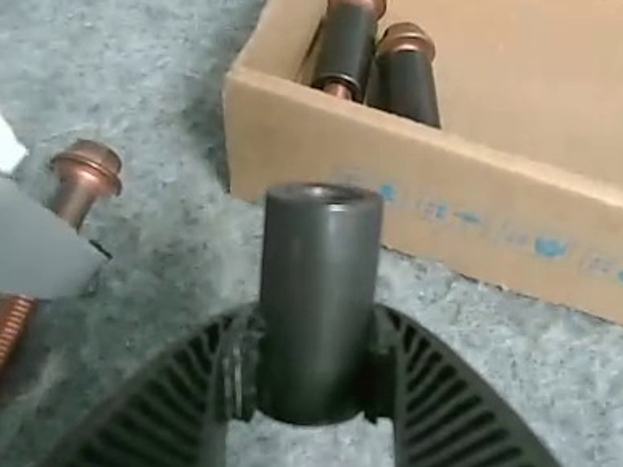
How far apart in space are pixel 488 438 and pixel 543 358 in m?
0.108

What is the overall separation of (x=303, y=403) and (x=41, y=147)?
140 mm

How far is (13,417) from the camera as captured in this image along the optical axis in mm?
180

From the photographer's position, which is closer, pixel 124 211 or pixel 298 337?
pixel 298 337

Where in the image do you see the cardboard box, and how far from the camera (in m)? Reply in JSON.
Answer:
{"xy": [512, 250], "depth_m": 0.189}

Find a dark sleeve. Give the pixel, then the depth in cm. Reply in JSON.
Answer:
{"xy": [321, 281], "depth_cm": 11.6}

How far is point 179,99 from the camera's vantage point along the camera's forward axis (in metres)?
0.236

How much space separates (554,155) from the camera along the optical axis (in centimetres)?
23.2

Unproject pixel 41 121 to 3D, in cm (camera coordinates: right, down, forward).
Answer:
(-8.3, -3.5, 22.7)

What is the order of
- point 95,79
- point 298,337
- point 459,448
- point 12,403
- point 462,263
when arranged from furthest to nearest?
1. point 95,79
2. point 462,263
3. point 12,403
4. point 298,337
5. point 459,448

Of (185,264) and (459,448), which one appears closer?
(459,448)

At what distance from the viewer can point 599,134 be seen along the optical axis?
239 millimetres

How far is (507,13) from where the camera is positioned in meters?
0.268

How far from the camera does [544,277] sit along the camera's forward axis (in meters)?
0.194

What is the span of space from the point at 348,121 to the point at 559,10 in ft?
0.475

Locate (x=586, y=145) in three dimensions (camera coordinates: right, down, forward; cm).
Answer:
(9.1, -2.9, 23.5)

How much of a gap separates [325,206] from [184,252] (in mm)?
100

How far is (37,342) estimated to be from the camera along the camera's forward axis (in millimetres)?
190

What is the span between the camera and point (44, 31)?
24.9 centimetres
